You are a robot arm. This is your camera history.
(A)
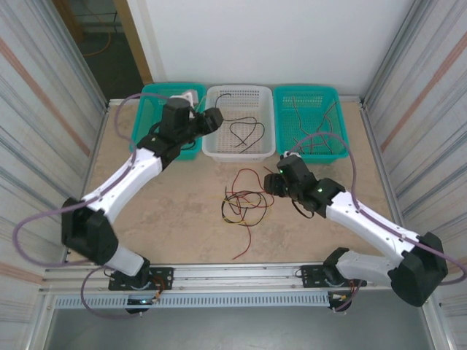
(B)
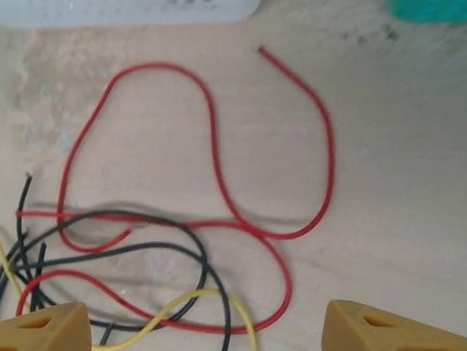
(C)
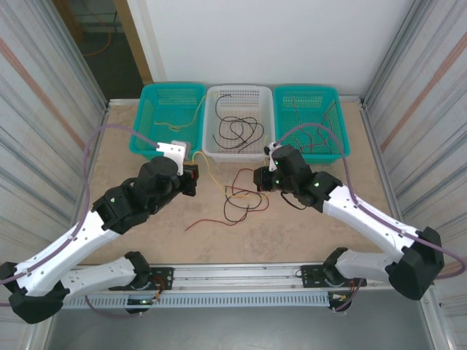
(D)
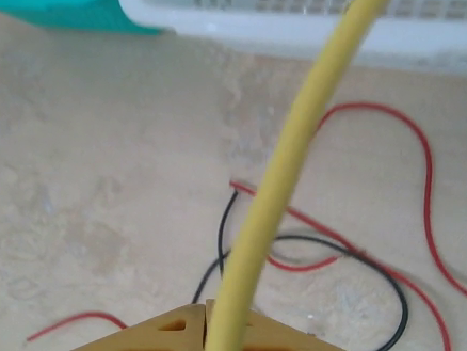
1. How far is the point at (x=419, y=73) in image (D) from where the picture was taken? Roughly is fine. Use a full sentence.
The range from the camera to the point at (x=419, y=73) in image (D) is 29 cm.
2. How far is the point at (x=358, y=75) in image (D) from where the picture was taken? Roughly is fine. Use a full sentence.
The range from the camera to the point at (x=358, y=75) in image (D) is 30 cm.
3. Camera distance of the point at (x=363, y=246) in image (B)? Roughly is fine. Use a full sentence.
The point at (x=363, y=246) in image (B) appears at a camera distance of 23 cm.
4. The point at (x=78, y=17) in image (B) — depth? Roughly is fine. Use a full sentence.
Looking through the camera, the point at (x=78, y=17) in image (B) is about 27 cm away.
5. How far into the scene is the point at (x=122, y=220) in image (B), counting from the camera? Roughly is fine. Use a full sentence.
The camera is separated from the point at (x=122, y=220) in image (B) by 26 cm.
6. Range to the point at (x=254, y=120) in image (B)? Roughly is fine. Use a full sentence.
The depth of the point at (x=254, y=120) in image (B) is 25 cm.
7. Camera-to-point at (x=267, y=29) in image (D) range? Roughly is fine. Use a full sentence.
The estimated depth of the point at (x=267, y=29) in image (D) from the camera is 22 cm.
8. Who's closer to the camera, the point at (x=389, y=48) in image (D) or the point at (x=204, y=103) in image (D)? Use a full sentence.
Looking at the point at (x=389, y=48) in image (D) and the point at (x=204, y=103) in image (D), what sits nearer the lens is the point at (x=389, y=48) in image (D).
